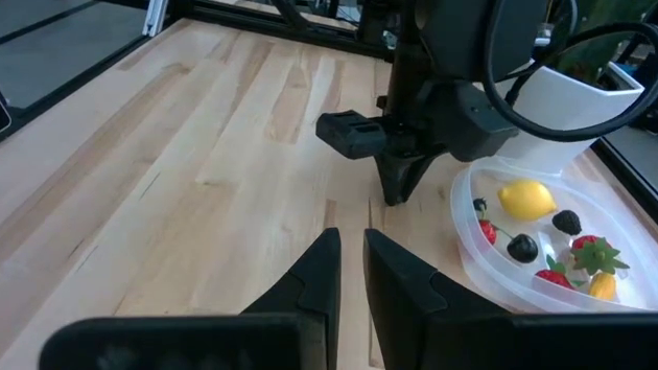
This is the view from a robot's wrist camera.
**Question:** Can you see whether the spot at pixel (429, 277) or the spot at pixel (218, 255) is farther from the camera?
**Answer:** The spot at pixel (218, 255).

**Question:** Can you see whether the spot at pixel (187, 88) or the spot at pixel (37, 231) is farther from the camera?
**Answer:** The spot at pixel (187, 88).

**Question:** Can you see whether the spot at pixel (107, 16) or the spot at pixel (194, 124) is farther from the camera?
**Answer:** The spot at pixel (107, 16).

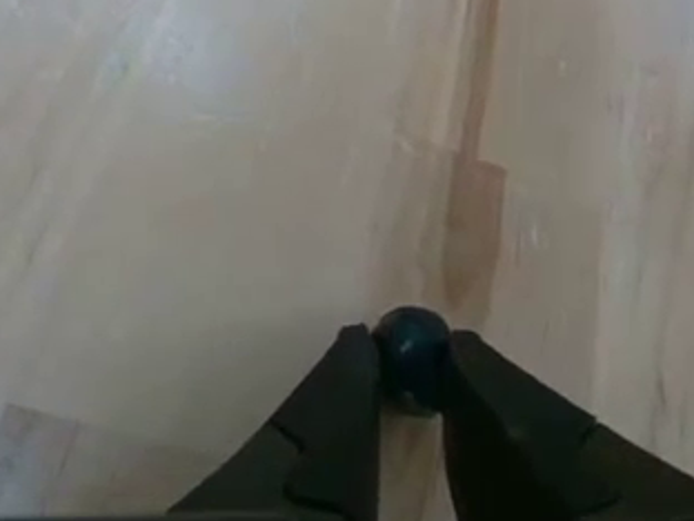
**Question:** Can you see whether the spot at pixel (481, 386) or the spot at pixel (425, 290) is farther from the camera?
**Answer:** The spot at pixel (425, 290).

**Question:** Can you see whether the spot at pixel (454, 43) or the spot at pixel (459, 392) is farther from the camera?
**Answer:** The spot at pixel (454, 43).

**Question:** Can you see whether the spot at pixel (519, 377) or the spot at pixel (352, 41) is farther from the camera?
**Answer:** The spot at pixel (352, 41).

